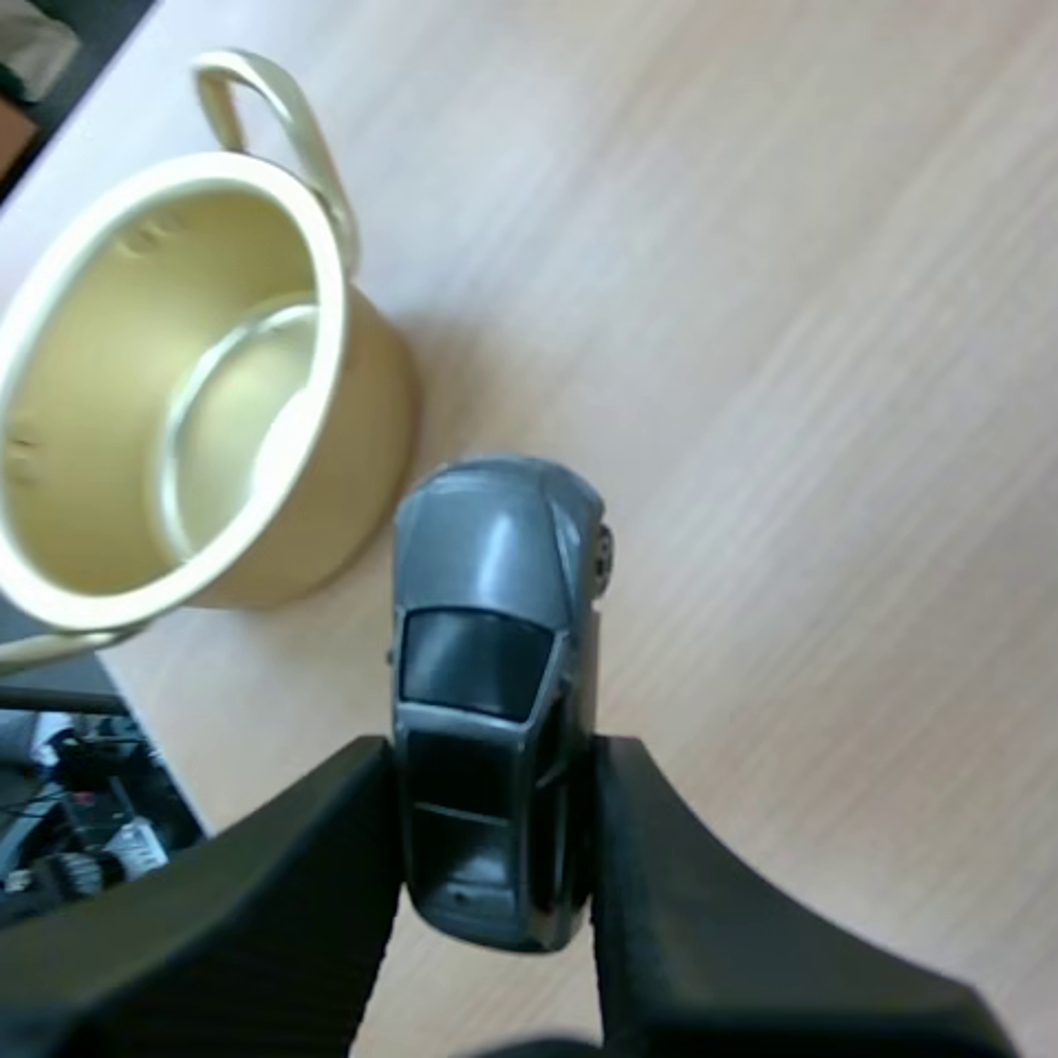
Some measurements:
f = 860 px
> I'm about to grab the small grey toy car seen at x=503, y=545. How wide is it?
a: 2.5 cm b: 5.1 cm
a
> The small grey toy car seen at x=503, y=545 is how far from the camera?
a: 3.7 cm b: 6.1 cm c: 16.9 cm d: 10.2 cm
d
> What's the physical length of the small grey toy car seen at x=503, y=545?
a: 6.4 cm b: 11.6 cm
a
